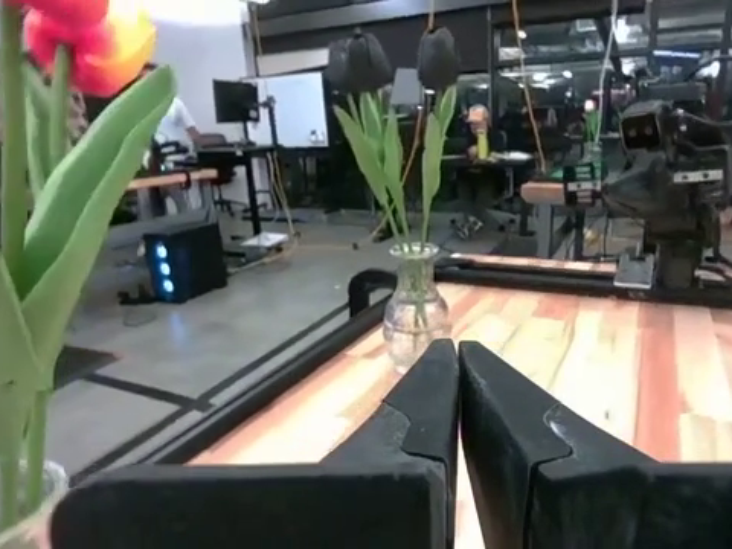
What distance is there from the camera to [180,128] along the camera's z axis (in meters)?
4.014

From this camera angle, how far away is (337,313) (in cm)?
310.3

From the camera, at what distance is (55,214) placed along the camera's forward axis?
131 mm

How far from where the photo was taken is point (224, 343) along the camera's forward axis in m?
2.789

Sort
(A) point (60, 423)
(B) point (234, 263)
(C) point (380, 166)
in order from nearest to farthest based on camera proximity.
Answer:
(C) point (380, 166) < (A) point (60, 423) < (B) point (234, 263)

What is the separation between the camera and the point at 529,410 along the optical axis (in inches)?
2.76

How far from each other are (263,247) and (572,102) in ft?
9.785

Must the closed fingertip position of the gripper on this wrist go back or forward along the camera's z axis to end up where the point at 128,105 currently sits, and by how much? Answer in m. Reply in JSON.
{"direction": "forward", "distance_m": 0.025}

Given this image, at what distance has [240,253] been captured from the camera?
4.254 meters

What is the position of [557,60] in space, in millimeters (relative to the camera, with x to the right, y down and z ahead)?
(1695, -1896, 4230)

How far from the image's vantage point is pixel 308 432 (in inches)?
17.33

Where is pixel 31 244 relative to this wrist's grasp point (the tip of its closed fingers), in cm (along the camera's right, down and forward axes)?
(-10.4, -2.8, 2.3)

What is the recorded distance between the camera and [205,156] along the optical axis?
13.042 feet

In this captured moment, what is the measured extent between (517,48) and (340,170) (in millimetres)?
2261

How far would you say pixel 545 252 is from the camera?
2.081 metres

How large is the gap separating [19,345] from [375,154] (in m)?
0.386

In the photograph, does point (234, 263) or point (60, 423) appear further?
point (234, 263)

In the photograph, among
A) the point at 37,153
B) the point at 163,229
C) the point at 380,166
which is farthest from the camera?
the point at 163,229

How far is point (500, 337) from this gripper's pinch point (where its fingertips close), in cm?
51.5

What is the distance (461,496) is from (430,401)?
0.310 metres

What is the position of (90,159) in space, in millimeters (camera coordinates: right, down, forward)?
(-70, -29, 132)

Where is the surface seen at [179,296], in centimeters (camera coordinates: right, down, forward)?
(-126.7, 15.3, 349.9)

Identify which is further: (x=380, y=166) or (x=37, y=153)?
(x=380, y=166)

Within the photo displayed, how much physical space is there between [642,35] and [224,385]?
3930mm

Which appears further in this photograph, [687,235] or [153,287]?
[153,287]

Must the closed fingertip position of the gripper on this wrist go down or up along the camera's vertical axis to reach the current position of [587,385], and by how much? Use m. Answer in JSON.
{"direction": "down", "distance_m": 0.090}

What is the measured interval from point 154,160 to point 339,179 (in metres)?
2.317
